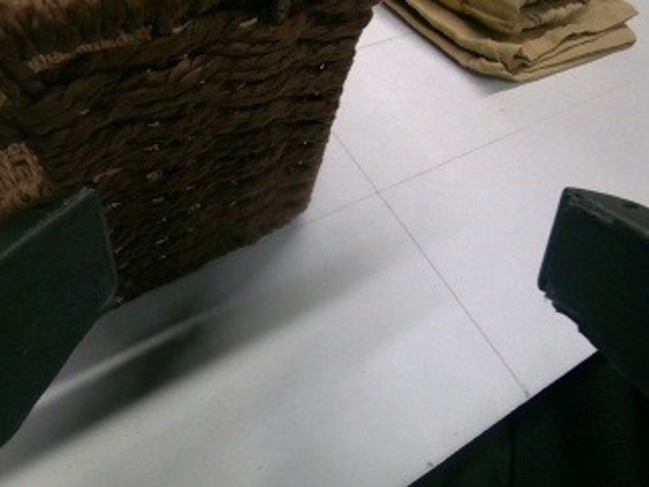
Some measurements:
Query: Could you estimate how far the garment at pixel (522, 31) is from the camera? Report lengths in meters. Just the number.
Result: 0.277
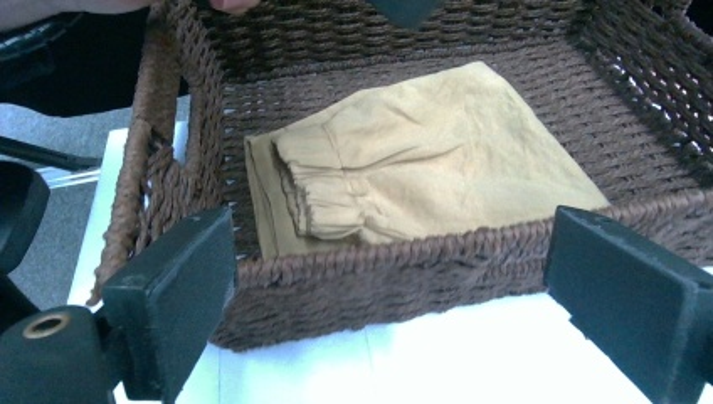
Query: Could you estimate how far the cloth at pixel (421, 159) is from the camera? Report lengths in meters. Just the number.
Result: 0.275
